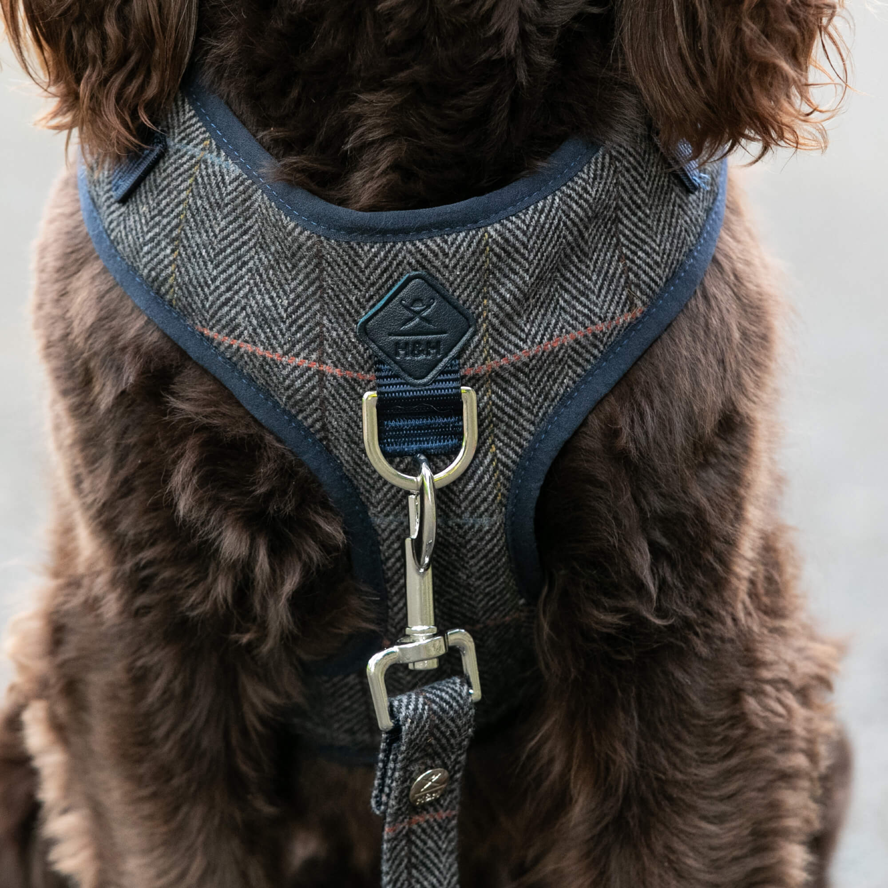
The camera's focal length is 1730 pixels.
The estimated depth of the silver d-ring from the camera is 43.3 centimeters.
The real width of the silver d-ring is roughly 2.8 centimeters.
